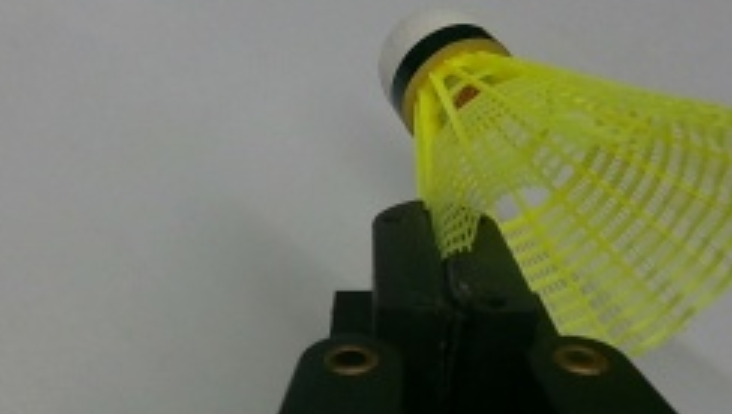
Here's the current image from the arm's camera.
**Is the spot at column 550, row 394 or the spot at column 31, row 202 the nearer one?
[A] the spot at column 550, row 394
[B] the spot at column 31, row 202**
[A]

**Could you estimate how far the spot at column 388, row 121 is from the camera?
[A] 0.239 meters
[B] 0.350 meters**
[A]

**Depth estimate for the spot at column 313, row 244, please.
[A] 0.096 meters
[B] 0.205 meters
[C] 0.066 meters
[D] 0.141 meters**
[B]

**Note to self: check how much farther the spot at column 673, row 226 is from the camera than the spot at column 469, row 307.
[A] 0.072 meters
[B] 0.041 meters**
[B]

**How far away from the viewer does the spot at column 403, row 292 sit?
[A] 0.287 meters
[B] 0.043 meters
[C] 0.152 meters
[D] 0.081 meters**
[D]

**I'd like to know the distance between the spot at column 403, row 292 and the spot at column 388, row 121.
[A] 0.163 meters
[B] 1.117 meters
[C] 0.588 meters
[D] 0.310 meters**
[A]

